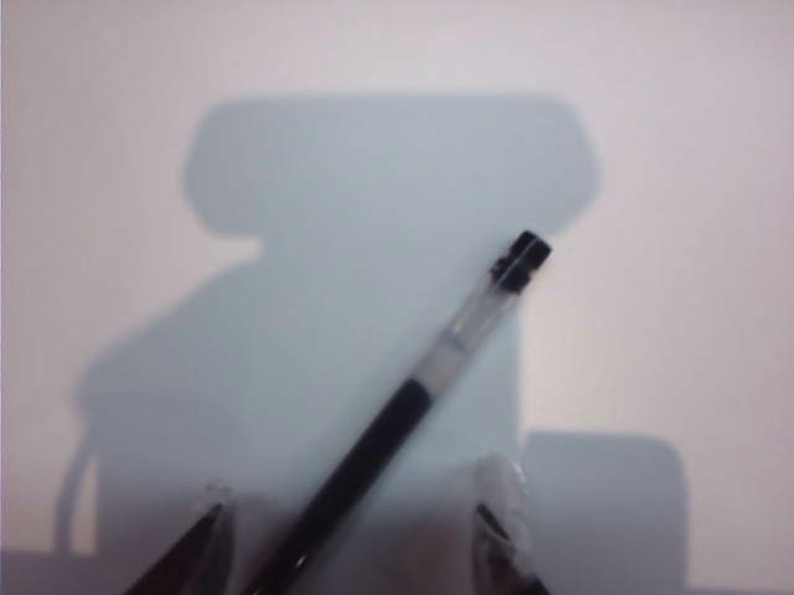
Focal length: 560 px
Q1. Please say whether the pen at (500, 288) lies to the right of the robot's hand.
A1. yes

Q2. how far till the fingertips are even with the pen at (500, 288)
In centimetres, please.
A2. Approx. 3.7 cm.

